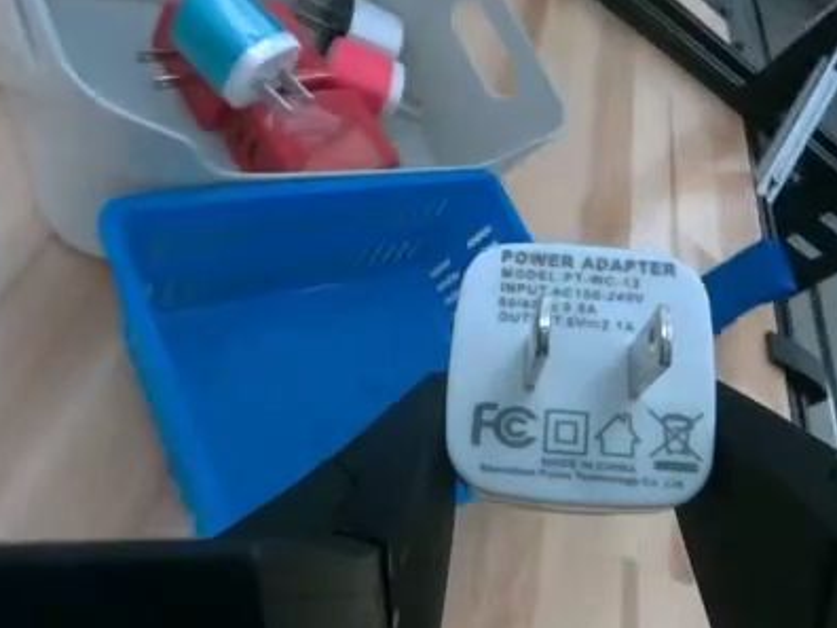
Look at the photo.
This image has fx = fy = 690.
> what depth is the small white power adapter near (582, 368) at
8 cm
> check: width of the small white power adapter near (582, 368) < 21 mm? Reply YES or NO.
NO
